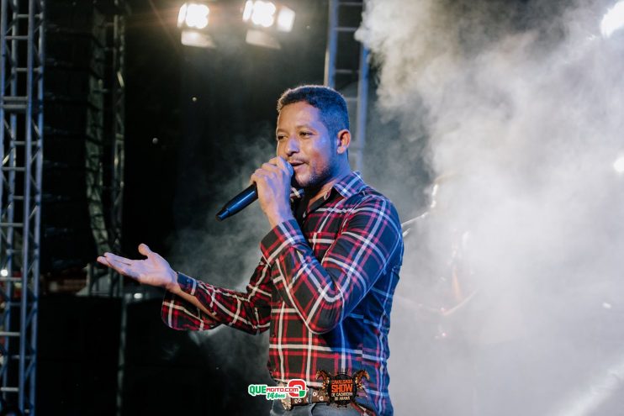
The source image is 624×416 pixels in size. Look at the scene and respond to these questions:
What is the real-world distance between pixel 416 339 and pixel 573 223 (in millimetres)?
1733

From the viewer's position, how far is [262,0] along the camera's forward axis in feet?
15.4

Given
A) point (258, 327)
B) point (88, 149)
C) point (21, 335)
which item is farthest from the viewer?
point (88, 149)

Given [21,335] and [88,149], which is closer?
[21,335]

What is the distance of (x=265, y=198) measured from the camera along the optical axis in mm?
1455

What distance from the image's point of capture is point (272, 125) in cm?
498

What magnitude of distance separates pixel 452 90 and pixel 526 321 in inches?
82.1

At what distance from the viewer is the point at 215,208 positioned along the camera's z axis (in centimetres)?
505

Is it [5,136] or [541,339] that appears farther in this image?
[5,136]

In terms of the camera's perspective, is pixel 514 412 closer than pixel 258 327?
No

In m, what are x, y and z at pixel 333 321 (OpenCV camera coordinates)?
(0.05, 0.27, 1.29)

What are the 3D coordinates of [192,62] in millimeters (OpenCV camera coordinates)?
(-1122, -1362, 5129)

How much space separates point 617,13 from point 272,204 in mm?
3870

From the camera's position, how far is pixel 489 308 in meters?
4.59

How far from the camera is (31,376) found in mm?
4227

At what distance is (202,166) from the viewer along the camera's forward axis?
16.7ft

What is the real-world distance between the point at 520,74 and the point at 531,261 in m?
1.64

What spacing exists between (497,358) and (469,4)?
118 inches

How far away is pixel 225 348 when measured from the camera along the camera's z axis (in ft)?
16.3

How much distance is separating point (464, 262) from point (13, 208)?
3663 millimetres

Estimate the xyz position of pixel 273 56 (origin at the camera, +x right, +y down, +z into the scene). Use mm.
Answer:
(-346, -1368, 4953)

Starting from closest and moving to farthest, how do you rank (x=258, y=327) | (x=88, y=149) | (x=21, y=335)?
(x=258, y=327) < (x=21, y=335) < (x=88, y=149)

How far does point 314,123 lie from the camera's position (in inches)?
65.2
